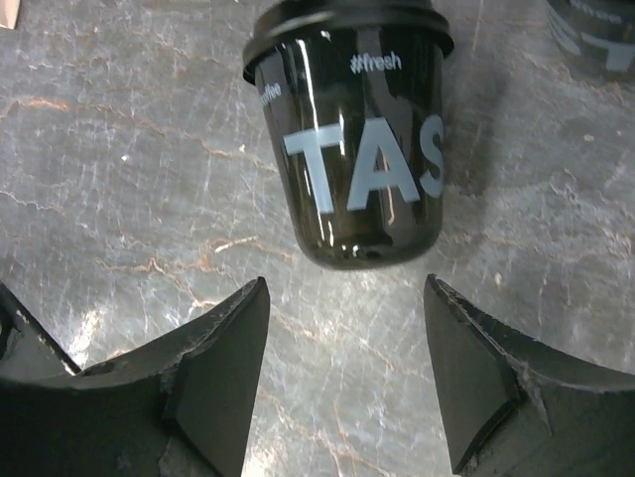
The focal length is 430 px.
Distance of pixel (406, 427) from the lens? Answer: 21.8 cm
Distance of pixel (327, 384) from the lens? Answer: 24.0 cm
Distance of pixel (398, 415) from the lens? Answer: 22.1 cm
Distance of pixel (618, 81) from the lens? Answer: 17.4 cm
Distance of pixel (93, 92) from the lens? Answer: 34.1 cm
Distance of pixel (143, 382) from the lens? Answer: 6.5 cm
